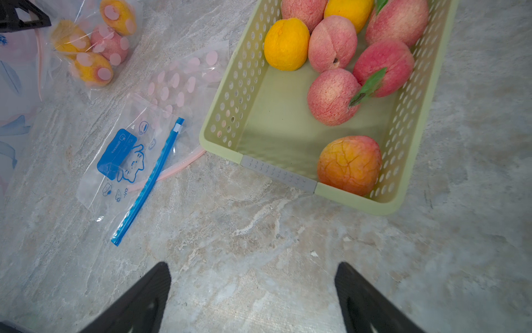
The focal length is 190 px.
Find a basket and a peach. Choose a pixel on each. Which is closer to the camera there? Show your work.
Basket: at (261, 130), depth ≈ 29.9 cm
Peach: at (333, 37), depth ≈ 23.8 cm
Comparison: 23.8 < 29.9
Answer: peach
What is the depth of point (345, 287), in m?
0.086
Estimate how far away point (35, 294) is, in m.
0.355
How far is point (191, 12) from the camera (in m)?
0.427
